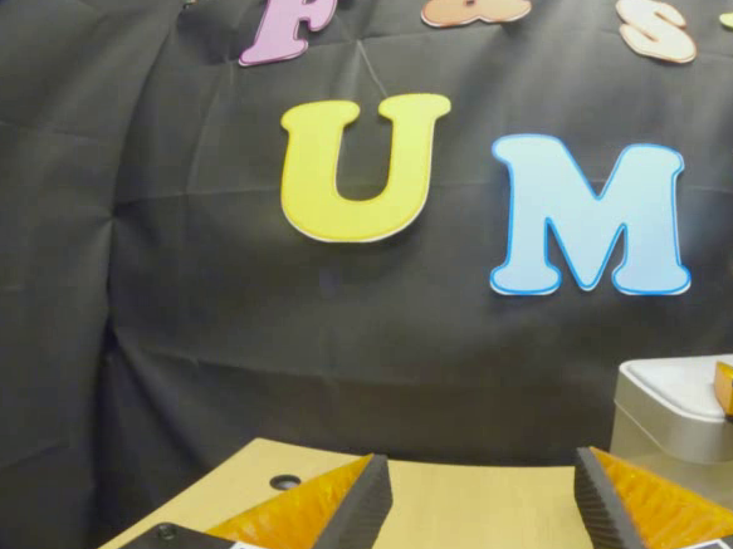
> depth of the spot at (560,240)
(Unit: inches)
Close to 25.6 inches.
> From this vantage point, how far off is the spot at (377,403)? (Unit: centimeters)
About 75.8 centimeters.
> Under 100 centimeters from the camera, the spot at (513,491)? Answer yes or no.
Yes.
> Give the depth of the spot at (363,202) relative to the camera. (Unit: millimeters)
It's about 746 millimeters away.
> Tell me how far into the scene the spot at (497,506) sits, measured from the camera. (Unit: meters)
0.525 meters from the camera.
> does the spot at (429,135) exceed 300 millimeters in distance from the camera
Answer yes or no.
Yes.
